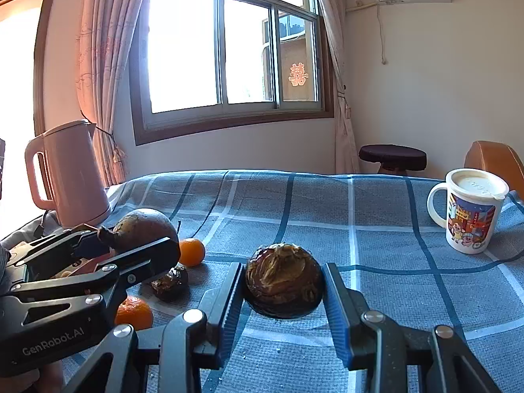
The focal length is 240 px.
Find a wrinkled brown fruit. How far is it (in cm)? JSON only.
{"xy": [282, 280], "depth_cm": 10.3}
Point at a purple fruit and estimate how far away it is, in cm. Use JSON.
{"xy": [145, 227], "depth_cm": 13.2}
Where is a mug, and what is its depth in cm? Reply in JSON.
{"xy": [470, 211], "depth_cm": 23.9}
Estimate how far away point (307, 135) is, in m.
2.065
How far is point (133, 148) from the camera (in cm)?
106.0
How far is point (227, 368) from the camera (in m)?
0.158
